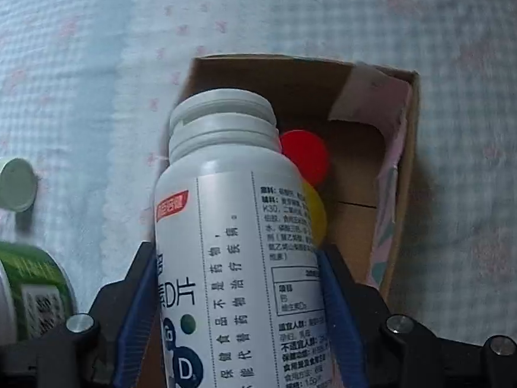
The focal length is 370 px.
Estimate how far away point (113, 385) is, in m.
0.062
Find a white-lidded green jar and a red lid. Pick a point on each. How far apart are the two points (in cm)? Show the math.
White-lidded green jar: at (3, 290), depth ≈ 10.0 cm
Red lid: at (303, 148), depth ≈ 29.0 cm
Difference in the image plane ≈ 14.4 cm
Depth difference = 29.0 - 10.0 = 19.0 cm
Total distance = √(difference in the image plane² + depth difference²) = √(14.4² + 19.0²) = 23.8 cm
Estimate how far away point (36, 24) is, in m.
0.479
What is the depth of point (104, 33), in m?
0.432
